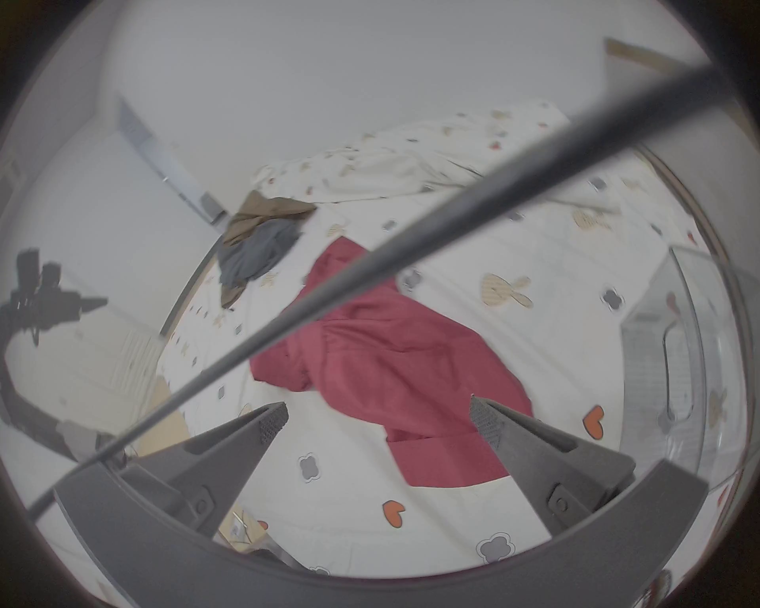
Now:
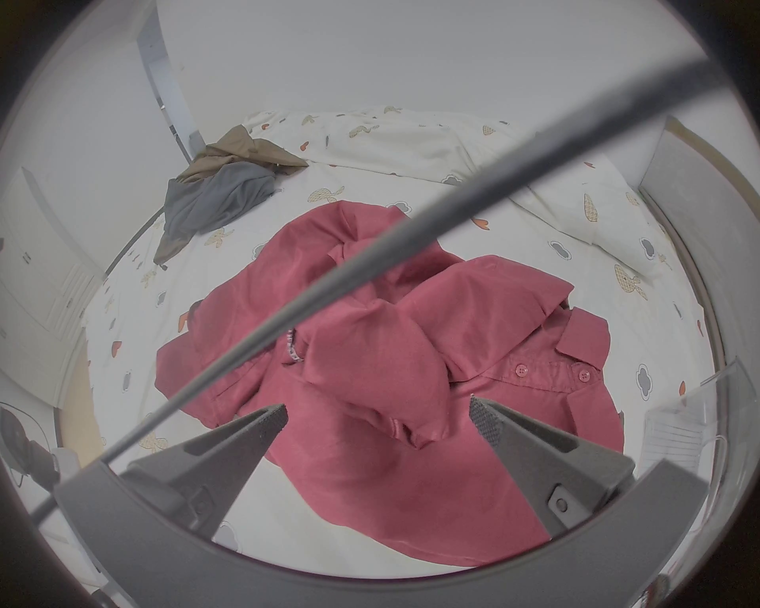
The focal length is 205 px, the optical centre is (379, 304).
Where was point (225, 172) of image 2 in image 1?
[259, 231]
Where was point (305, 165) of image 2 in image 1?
[315, 208]
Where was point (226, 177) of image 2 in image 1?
[262, 234]
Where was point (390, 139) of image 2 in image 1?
[371, 170]
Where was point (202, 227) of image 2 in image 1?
[253, 274]
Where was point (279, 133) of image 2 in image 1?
[285, 185]
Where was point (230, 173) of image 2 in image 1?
[264, 231]
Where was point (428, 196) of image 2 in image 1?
[409, 208]
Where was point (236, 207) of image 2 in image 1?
[275, 254]
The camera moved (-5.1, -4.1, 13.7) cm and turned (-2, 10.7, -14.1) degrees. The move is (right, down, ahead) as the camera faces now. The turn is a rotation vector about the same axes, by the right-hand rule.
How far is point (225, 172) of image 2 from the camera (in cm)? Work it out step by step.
In image 1: (259, 231)
Lens distortion: too large to triangulate
Depth ~ 35.0 cm
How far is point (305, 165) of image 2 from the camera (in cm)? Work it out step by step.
In image 1: (315, 208)
Lens distortion: too large to triangulate
Depth ~ 51.2 cm
